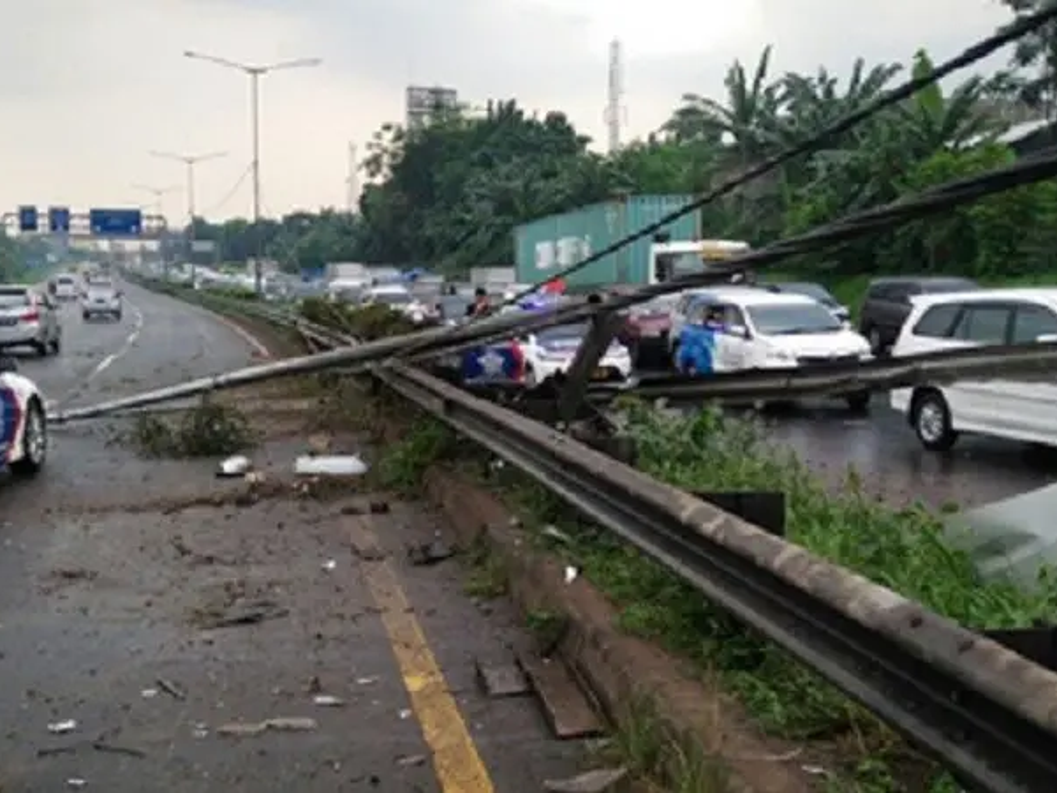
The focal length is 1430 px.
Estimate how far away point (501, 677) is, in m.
5.701
